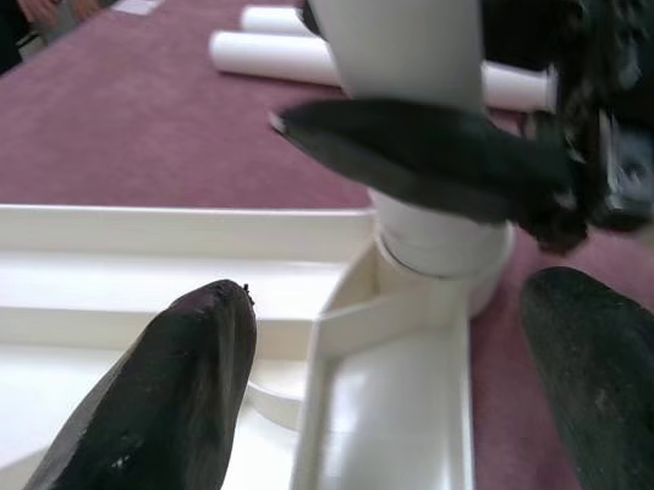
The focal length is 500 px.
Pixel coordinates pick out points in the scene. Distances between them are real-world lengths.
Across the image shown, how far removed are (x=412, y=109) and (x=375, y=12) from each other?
2.4 centimetres

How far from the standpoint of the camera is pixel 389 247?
191 millimetres

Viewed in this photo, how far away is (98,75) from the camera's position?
391 mm

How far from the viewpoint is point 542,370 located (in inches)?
3.50

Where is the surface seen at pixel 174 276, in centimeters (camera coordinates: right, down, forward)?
(-7.2, 1.5, 23.5)

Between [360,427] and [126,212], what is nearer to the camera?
[360,427]

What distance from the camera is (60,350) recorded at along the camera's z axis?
0.714 feet

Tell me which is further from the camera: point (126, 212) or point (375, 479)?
point (126, 212)

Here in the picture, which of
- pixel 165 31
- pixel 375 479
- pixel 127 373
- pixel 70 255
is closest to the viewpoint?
pixel 127 373

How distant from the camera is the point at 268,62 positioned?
1.141 ft

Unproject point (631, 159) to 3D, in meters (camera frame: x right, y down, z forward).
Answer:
(0.067, -0.019, 0.105)

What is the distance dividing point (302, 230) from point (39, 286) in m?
0.133

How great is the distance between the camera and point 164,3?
46.0 centimetres

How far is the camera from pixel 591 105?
11.3 centimetres

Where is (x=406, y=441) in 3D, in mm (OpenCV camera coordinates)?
(29, 72, 176)

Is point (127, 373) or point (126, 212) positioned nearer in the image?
point (127, 373)

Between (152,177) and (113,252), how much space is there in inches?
2.98

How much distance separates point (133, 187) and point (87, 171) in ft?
0.130

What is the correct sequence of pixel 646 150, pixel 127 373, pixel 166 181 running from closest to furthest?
pixel 127 373, pixel 646 150, pixel 166 181

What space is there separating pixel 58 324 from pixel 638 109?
0.222m

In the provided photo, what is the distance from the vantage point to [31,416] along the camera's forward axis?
0.202m

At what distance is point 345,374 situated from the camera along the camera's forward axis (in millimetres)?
196

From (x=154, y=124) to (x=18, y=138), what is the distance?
0.320ft
